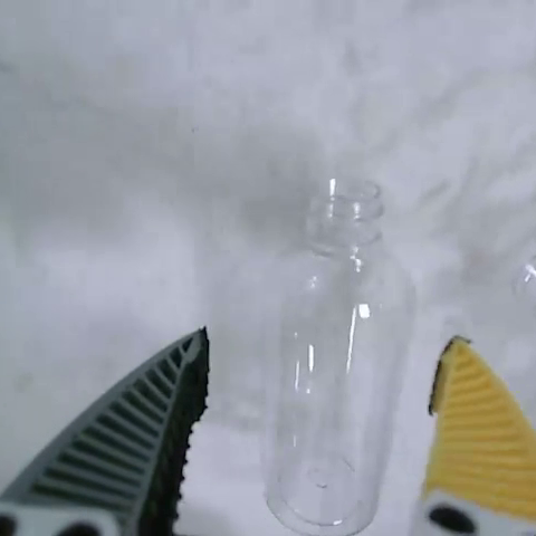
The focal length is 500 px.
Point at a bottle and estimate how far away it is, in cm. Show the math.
Position in the image: (345, 293)
Opposite edges: (277, 352), (402, 364)
Apparent size = √((402 - 277)² + (364 - 352)²) = 126 px
Physical size ≈ 4.3 cm
Distance = focal length · physical size / apparent size = 500 · 4.3 / 126 = 17.1 cm
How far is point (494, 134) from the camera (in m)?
0.137
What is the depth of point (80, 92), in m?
0.131
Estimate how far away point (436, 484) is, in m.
0.085
